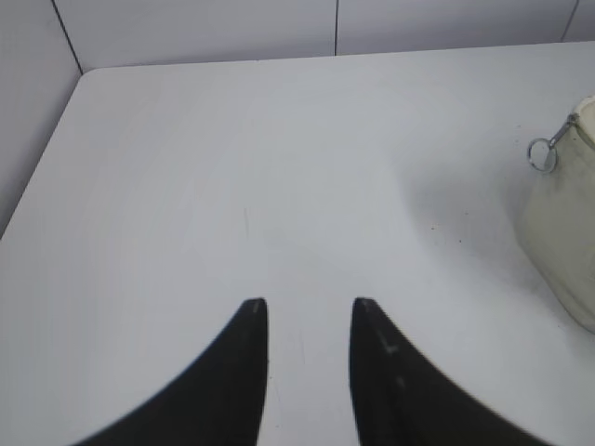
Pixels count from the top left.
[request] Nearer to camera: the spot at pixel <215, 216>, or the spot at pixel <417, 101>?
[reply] the spot at pixel <215, 216>
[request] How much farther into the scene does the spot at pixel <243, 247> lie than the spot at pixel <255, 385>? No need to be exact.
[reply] approx. 35 cm
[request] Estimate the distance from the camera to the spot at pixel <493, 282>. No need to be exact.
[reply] approx. 41 cm
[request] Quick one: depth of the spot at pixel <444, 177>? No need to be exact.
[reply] approx. 51 cm
